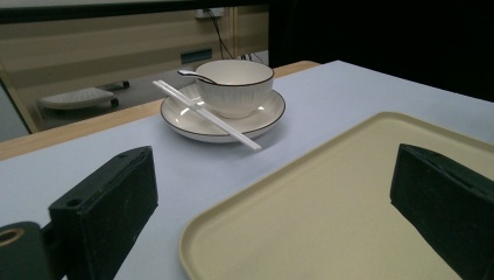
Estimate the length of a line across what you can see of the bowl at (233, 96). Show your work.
Actual size ≈ 10.2 cm
Opposite edges: (197, 89), (272, 89)
Size in pixels = 272 − 197 = 75 px
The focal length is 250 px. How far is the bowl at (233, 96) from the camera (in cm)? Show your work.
Distance from the camera = focal length × actual size / size in pixels = 250 × 10.2 / 75 = 34.0 cm
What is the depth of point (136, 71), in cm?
131.2
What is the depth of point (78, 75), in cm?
115.5
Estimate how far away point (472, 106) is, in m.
0.439
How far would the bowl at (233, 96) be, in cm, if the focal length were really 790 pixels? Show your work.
Distance from the camera = focal length × actual size / size in pixels = 790 × 10.2 / 75 = 107.4 cm
